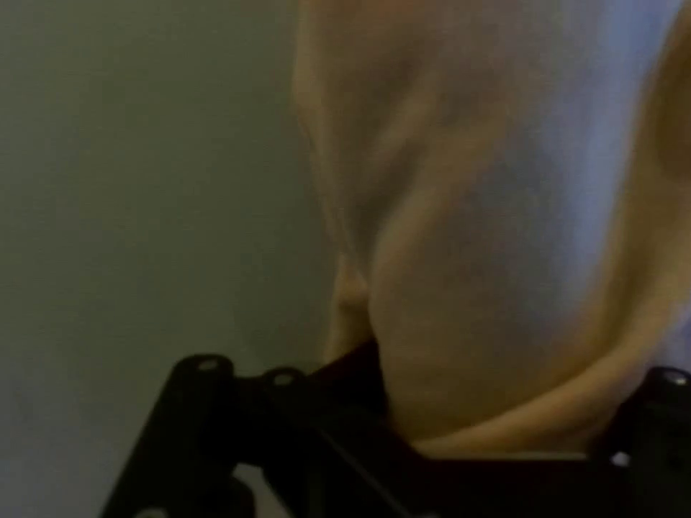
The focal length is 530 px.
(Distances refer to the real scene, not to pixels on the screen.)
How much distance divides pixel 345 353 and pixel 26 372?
0.09m

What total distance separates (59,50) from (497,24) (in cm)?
10.4

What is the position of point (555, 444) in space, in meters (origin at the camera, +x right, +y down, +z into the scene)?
(0.045, 0.040, 0.113)

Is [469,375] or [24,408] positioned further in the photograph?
[24,408]

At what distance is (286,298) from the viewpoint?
15.2 cm

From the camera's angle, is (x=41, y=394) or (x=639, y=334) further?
(x=41, y=394)

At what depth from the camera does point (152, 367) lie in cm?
15.3

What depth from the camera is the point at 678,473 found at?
8.3cm

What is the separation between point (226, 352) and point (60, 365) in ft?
0.15

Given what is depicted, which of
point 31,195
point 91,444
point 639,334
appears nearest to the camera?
point 639,334

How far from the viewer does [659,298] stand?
114 mm

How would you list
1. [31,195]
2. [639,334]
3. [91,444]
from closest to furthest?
[639,334], [31,195], [91,444]

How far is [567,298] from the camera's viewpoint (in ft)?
0.36

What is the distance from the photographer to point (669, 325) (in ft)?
0.37

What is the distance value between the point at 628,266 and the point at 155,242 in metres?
0.12

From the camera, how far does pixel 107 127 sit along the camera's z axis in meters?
0.14

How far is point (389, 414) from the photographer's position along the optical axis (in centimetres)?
12.5

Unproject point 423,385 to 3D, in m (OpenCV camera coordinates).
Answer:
(0.017, 0.028, 0.117)

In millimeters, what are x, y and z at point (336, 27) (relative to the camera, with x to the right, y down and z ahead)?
(-2, -48, 110)

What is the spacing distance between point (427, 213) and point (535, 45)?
0.123 ft

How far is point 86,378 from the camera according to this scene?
0.15 m

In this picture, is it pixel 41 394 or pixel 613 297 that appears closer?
pixel 613 297

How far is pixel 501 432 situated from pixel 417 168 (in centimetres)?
5.9
